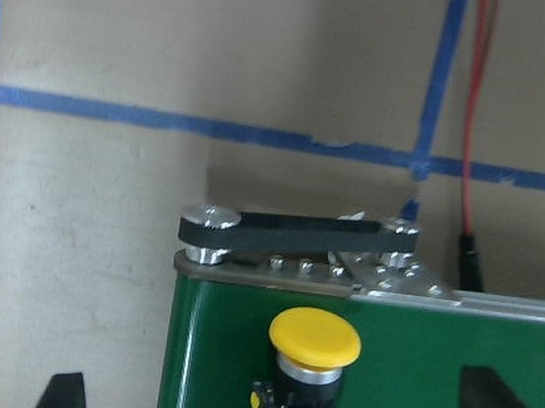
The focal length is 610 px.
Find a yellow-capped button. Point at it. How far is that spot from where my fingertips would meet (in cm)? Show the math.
Where the fingertips would meet: pixel (266, 382), depth ~ 16.0 cm
Yellow-capped button: pixel (311, 336), depth ~ 29.5 cm
Ahead = object depth - fingertip depth = 29.5 - 16.0 = 13.5 cm
Right of the fingertips ~ 3.2 cm
Down from the fingertips ~ 2.6 cm
Total distance = sqrt(ahead**2 + right**2 + down**2) = sqrt(13.5**2 + 3.2**2 + 2.6**2) = 14.1 cm
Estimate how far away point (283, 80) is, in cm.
36.0
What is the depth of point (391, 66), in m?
0.36
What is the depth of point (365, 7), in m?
0.35
